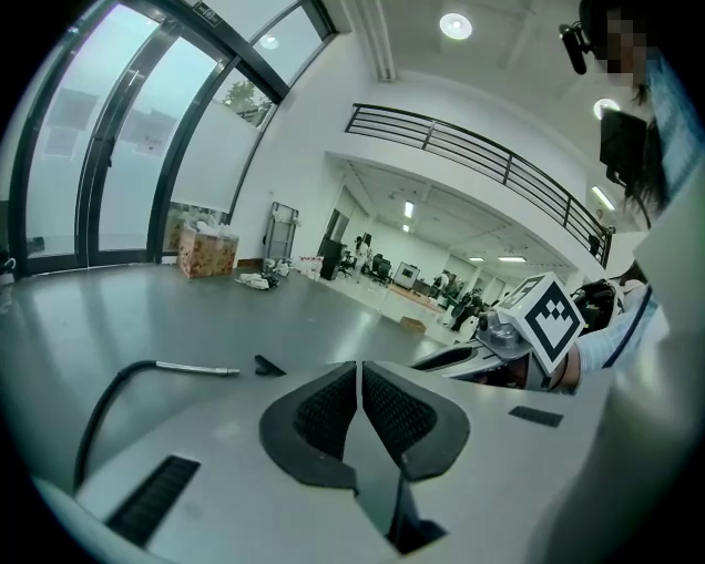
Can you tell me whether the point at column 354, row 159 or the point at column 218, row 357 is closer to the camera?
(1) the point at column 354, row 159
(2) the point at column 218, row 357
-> (2) the point at column 218, row 357
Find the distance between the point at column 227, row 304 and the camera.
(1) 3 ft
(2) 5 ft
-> (2) 5 ft
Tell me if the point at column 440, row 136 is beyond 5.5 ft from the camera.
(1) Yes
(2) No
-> (1) Yes
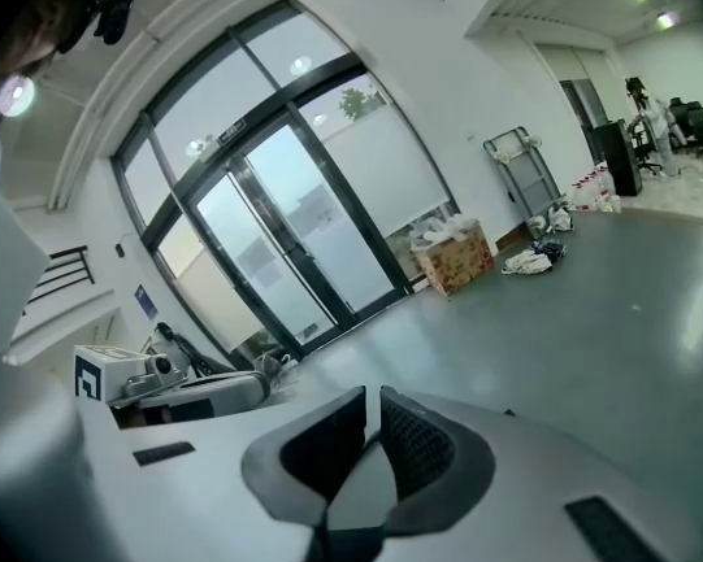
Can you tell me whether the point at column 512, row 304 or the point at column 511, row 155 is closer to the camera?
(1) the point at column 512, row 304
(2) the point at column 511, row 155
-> (1) the point at column 512, row 304
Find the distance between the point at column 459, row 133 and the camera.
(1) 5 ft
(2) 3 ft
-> (1) 5 ft
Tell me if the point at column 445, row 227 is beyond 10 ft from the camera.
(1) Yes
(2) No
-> (2) No
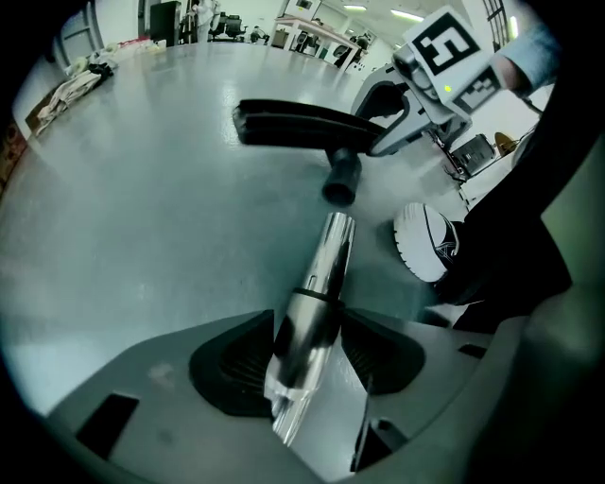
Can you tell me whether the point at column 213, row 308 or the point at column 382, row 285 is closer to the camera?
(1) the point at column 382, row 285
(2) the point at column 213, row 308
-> (2) the point at column 213, row 308
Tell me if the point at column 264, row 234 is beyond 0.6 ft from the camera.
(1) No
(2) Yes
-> (1) No
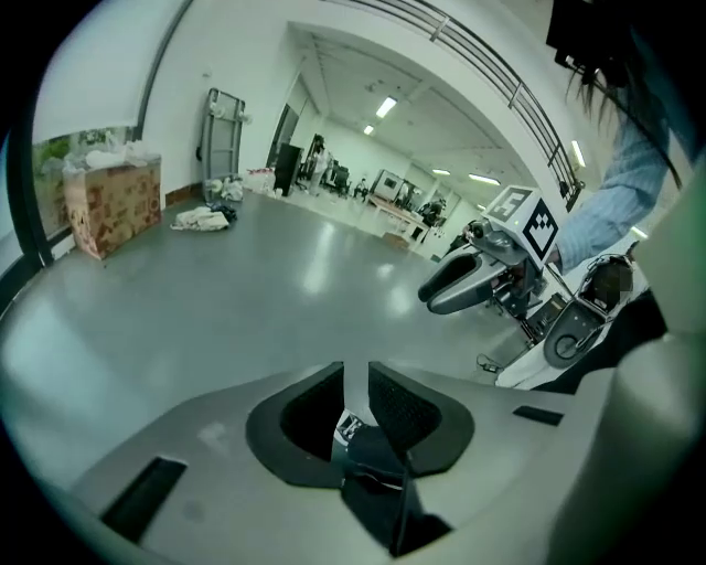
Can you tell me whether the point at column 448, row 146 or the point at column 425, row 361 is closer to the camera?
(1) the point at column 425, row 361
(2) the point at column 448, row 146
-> (1) the point at column 425, row 361
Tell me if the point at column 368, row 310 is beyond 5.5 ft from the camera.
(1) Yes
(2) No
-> (2) No
